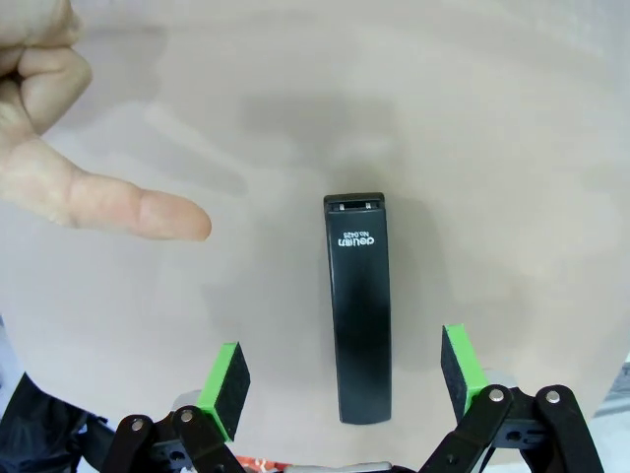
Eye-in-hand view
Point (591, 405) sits 23.8 centimetres from the camera.
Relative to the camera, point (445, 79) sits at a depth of 17.0 centimetres.
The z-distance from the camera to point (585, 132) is 16.9 centimetres.
